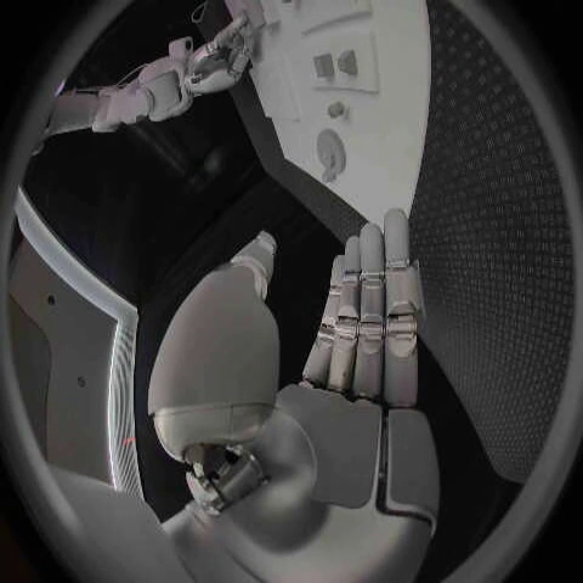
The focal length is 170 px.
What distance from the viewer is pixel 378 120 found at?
0.129m

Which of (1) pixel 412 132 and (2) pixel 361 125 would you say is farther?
(2) pixel 361 125

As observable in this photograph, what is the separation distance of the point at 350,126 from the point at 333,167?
0.066m

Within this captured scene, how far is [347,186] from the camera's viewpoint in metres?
0.257

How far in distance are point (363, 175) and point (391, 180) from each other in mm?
53

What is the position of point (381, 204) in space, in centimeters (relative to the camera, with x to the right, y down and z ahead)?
(12.2, -9.8, 20.7)

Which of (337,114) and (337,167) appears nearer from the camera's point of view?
(337,114)

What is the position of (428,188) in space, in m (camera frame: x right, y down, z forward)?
(0.131, -0.081, 0.123)

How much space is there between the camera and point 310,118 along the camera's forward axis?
0.741 feet

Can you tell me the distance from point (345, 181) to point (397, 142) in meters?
0.136

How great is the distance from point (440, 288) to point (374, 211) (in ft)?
0.428

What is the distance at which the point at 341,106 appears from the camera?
142mm

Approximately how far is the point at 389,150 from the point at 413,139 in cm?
3.6

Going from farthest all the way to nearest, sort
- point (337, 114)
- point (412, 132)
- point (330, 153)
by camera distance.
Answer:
point (330, 153)
point (337, 114)
point (412, 132)

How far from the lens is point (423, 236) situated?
0.531 ft

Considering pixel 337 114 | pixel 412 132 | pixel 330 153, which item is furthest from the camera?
pixel 330 153

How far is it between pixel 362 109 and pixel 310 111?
0.385 feet

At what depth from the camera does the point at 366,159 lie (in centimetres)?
18.2

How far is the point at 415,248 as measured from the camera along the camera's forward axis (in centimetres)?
18.5

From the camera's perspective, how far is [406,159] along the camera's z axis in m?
0.128

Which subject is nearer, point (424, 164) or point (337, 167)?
point (424, 164)

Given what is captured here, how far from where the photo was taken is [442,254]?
14.4cm

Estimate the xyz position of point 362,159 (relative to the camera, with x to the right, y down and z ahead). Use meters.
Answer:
(0.090, -0.142, 0.188)
